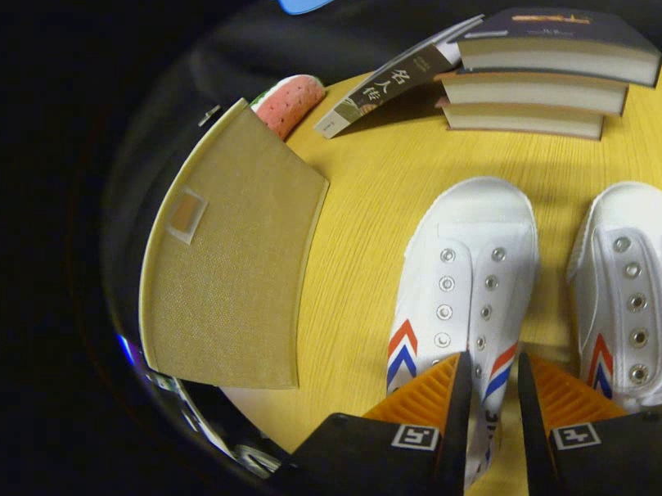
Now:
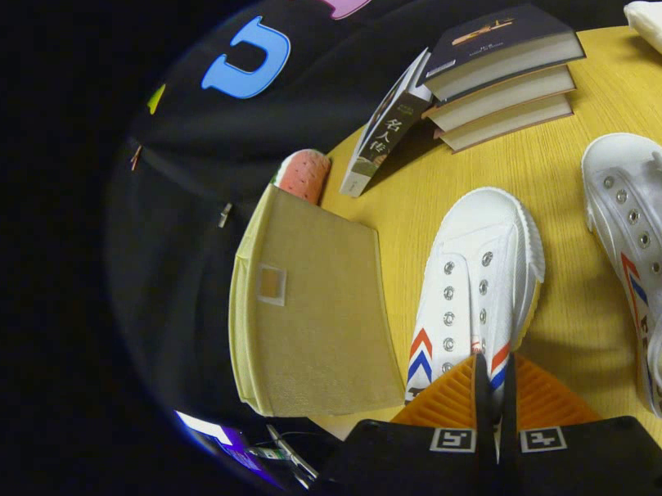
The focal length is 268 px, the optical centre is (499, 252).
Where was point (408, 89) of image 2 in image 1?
[437, 43]
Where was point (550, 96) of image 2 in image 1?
[587, 112]
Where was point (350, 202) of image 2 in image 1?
[318, 142]
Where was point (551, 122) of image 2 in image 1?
[571, 139]
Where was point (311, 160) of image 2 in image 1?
[307, 86]
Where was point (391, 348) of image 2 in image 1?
[295, 323]
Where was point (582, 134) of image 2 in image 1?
[599, 165]
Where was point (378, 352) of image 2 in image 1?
[279, 325]
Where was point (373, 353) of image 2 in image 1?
[269, 326]
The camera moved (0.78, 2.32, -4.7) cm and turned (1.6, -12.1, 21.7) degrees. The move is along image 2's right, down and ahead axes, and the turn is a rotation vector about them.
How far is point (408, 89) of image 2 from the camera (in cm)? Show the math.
Match in image 1: (437, 43)
Lens distortion: too large to triangulate
Depth ≈ 23.1 cm
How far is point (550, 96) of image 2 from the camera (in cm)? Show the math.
Match in image 1: (587, 112)
Lens distortion: too large to triangulate
Depth ≈ 24.0 cm
